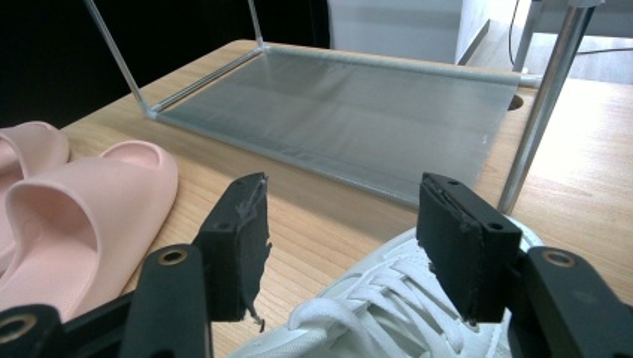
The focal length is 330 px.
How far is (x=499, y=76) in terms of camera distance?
1.378 feet

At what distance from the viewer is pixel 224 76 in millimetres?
555

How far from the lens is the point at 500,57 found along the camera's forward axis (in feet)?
5.919

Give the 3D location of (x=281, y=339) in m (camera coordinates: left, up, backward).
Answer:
(0.013, -0.061, -0.123)

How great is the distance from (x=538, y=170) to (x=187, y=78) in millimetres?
542

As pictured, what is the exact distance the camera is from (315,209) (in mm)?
299

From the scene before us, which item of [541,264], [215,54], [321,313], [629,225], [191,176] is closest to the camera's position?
[541,264]

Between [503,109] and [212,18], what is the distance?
3.930ft

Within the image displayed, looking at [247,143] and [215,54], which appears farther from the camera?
[215,54]

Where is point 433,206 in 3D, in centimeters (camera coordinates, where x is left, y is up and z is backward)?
(-3.3, -0.8, -9.0)

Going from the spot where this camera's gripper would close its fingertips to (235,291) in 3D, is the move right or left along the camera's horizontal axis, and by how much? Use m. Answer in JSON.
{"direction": "left", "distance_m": 0.027}

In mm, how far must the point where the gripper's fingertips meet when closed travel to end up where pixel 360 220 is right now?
176

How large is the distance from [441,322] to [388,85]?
0.369m

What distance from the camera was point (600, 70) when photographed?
5.165 ft

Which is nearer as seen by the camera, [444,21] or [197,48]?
[197,48]

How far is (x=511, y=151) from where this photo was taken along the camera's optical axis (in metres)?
0.319

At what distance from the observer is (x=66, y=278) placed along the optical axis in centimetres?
24.3

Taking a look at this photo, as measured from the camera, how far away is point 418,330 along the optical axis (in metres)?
0.130

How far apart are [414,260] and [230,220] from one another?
0.404ft

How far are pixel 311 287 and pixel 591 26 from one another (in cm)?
167.9

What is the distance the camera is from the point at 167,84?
1.862 ft

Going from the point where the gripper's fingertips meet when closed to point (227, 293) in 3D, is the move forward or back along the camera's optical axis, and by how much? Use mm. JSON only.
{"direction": "back", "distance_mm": 39}

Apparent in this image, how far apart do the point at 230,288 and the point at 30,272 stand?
27.3cm

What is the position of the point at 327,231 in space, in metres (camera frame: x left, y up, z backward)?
(-0.010, -0.046, -0.278)

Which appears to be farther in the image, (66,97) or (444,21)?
(444,21)

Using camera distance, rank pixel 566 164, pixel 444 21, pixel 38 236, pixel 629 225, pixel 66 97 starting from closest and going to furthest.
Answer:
1. pixel 629 225
2. pixel 38 236
3. pixel 566 164
4. pixel 66 97
5. pixel 444 21

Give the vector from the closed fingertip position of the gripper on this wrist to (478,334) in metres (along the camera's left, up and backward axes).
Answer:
(-0.059, -0.059, -0.022)
